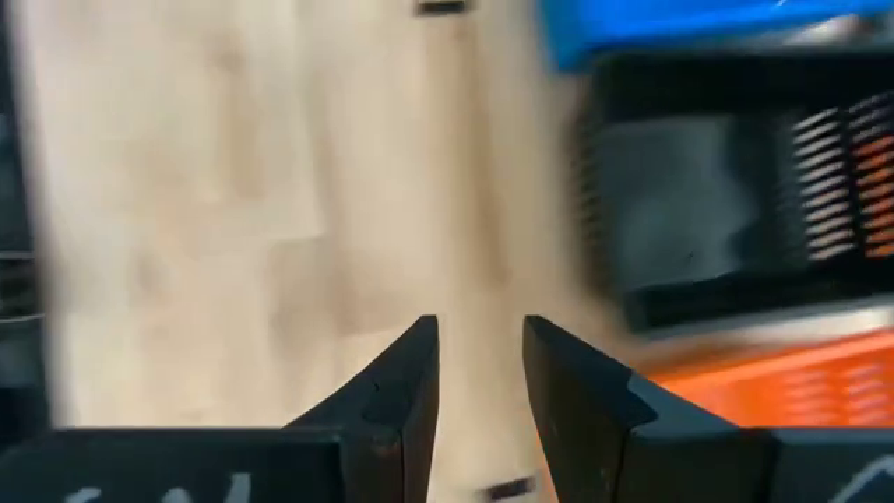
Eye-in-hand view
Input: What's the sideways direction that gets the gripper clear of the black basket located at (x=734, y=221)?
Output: left
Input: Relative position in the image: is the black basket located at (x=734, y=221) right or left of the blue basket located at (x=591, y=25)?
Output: right
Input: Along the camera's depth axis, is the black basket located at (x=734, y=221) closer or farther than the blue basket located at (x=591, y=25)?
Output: farther
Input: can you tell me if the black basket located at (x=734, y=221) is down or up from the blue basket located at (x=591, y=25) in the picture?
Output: down
